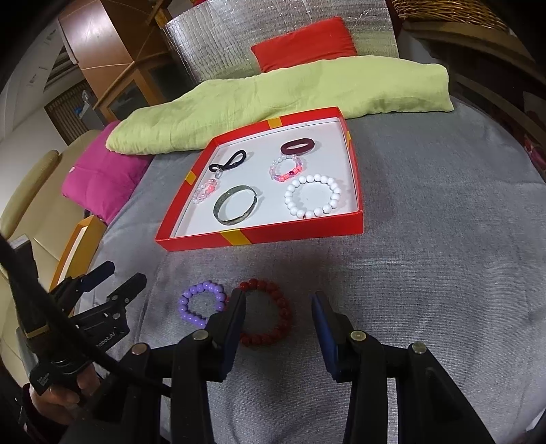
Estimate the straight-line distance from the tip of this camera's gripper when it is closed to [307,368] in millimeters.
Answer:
66

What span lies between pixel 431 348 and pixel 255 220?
220 mm

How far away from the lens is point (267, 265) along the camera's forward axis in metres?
0.204

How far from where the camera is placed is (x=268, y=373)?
0.145m

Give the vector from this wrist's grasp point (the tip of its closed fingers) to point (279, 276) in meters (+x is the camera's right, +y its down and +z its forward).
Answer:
(0.001, -0.004, 0.063)

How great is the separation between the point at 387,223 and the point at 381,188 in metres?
0.052

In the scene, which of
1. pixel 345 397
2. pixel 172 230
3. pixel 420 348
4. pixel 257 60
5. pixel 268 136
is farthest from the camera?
pixel 257 60

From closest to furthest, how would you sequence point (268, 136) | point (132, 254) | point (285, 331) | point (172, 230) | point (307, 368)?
point (307, 368)
point (285, 331)
point (172, 230)
point (132, 254)
point (268, 136)

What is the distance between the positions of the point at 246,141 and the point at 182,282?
0.294 m

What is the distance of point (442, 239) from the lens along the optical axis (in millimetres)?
154

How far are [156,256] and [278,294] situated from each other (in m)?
0.215

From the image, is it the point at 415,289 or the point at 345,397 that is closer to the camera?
the point at 345,397

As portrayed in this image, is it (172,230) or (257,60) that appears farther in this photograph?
(257,60)

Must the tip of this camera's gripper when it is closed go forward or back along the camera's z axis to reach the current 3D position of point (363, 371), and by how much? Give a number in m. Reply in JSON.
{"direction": "back", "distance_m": 0.072}

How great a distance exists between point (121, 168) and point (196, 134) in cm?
29.3

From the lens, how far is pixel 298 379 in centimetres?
13.5

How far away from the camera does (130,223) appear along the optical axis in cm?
38.6

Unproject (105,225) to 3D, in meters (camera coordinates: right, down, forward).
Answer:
(-0.510, -0.044, 0.470)

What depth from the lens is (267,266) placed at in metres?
0.204

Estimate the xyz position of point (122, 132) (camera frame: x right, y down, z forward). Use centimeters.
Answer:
(-43.5, -30.5, 41.2)

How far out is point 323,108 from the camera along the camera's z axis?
315 millimetres

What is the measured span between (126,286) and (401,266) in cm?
25.5

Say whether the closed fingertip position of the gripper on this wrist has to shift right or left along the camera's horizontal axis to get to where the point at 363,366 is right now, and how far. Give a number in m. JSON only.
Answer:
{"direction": "right", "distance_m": 0.029}

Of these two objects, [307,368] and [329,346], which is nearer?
[329,346]

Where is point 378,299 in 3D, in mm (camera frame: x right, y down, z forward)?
(81, 47, 148)

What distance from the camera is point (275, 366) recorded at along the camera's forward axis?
0.480 feet

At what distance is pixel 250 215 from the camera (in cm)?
25.0
